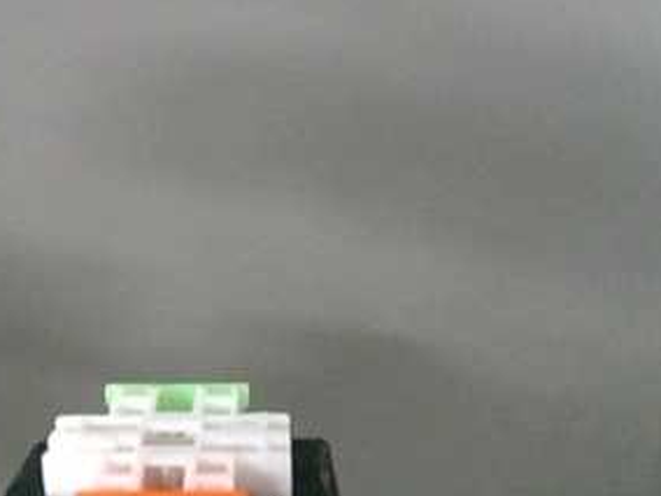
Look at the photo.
Which is farther away in this picture, pixel [129, 161] or pixel [268, 485]?
A: pixel [129, 161] B: pixel [268, 485]
=> A: pixel [129, 161]
Find the distance between pixel [354, 159] and the camera.
A: 12.3 cm B: 7.6 cm C: 20.0 cm
=> C: 20.0 cm
What's the distance to pixel [243, 296] from the camera position?
A: 12.9 cm B: 7.9 cm C: 21.2 cm
=> C: 21.2 cm
